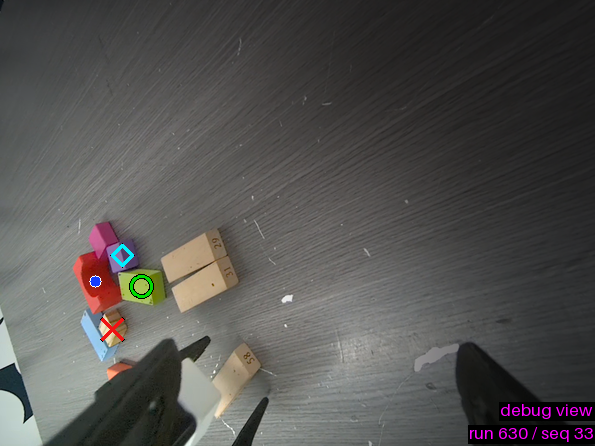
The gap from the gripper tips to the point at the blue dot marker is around 0.38 m.
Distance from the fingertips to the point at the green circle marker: 0.29 m.
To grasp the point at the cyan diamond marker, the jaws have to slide left.
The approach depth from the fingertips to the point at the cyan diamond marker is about 0.20 m.
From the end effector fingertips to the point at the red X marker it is 0.38 m.
